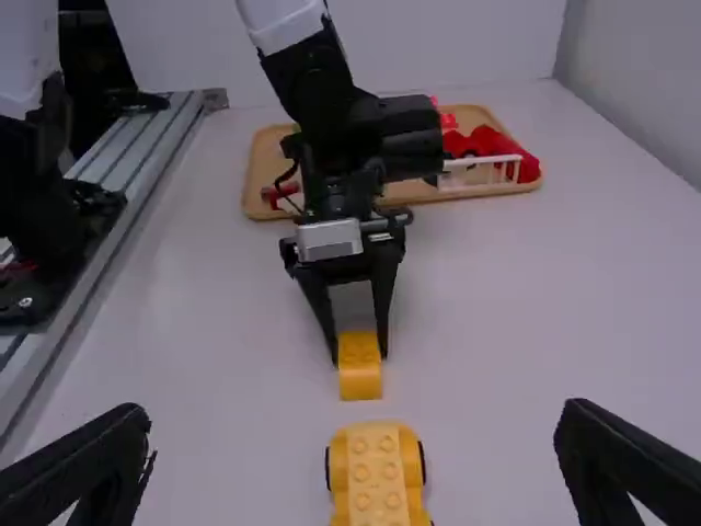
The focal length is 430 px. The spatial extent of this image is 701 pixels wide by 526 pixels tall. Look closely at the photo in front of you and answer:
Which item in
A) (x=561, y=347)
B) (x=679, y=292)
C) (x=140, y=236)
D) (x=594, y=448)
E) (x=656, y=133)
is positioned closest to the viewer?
(x=594, y=448)

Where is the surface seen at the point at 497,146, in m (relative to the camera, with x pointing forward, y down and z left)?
(0.555, -0.158, -0.189)

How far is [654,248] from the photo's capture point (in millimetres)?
431

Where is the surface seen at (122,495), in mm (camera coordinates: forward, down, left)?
(84, 45, 46)

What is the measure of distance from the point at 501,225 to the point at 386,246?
8.14 inches

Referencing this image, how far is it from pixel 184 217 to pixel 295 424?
0.329 meters

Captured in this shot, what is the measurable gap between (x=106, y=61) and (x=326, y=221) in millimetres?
1651

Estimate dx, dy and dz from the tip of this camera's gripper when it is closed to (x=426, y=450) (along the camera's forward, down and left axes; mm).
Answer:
(197, 90, -50)

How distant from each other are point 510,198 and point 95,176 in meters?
0.531

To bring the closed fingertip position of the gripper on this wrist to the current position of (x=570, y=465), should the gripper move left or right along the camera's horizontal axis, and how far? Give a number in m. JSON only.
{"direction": "right", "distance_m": 0.045}

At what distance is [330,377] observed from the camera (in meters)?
0.342

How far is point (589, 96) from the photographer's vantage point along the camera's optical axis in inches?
28.93

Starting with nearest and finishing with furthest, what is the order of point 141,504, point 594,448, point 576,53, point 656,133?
point 594,448 < point 141,504 < point 656,133 < point 576,53

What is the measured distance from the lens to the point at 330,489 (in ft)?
0.885

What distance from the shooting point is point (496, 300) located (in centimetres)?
39.3

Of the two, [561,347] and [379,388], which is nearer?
[379,388]

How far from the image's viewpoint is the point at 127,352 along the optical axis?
0.377 m

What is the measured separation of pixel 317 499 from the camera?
10.76 inches

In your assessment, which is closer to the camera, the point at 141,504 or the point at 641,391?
the point at 141,504

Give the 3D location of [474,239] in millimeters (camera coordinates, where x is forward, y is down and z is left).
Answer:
(462, -31, -132)

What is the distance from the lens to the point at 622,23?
0.638 m

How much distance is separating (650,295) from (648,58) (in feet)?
1.327

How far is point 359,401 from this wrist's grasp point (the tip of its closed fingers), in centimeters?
23.9

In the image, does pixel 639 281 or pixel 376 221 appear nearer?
pixel 376 221

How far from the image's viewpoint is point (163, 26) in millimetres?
730

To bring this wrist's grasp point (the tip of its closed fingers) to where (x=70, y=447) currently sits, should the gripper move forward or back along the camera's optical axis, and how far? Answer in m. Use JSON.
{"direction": "back", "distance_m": 0.024}

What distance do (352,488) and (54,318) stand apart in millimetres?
287
